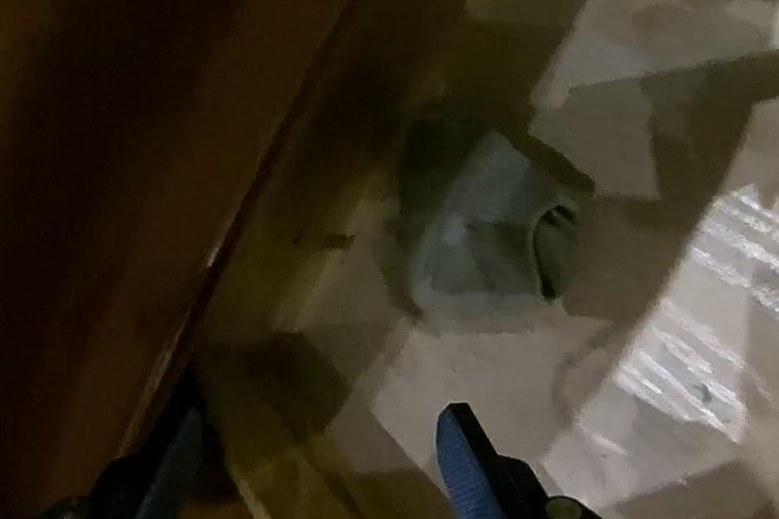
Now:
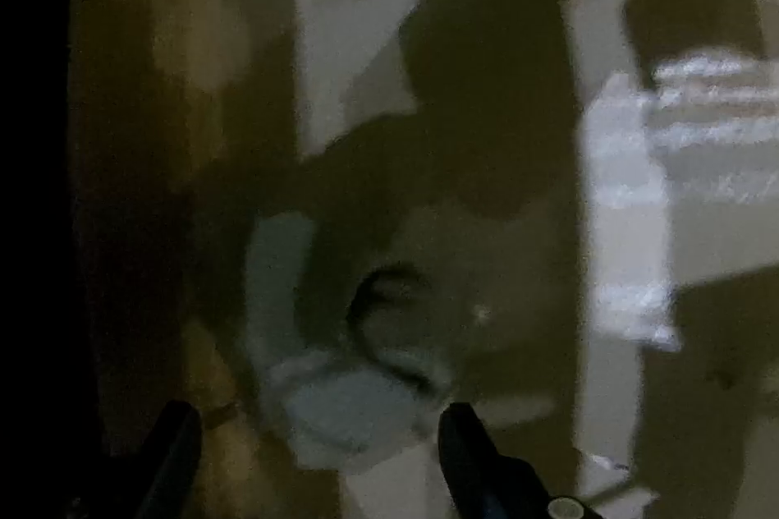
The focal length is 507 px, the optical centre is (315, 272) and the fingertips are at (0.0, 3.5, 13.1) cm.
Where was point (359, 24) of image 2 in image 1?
[606, 56]
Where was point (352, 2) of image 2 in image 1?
[612, 40]
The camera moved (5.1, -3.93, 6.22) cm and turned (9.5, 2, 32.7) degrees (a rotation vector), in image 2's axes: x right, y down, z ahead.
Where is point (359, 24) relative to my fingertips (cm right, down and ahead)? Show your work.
Match in image 1: (606, 56)
Lens distortion: too large to triangulate
Depth by eye: about 14.0 cm
Right of the camera: about 1.3 cm
Down from the camera: about -7.5 cm
From the fingertips = (right, down, depth) - fingertips = (1.3, -7.5, 14.0) - (0.0, 3.5, 13.1) = (1.3, -11.0, 0.9) cm
Between the fingers? no
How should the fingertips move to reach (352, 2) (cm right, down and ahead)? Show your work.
Match in image 1: (612, 40)
Lens distortion: too large to triangulate
Depth by eye: about 14.1 cm
Right of the camera: about 1.1 cm
Down from the camera: about -8.4 cm
From the fingertips = (right, down, depth) - fingertips = (1.1, -8.4, 14.1) - (0.0, 3.5, 13.1) = (1.1, -11.9, 1.0) cm
Between the fingers? no
